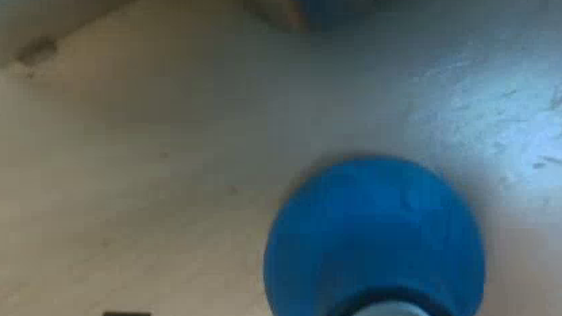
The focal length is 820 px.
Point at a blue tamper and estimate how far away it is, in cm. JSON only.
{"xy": [373, 257], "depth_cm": 14.8}
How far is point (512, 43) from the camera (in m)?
0.192
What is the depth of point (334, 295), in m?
0.136
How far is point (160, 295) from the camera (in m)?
0.192
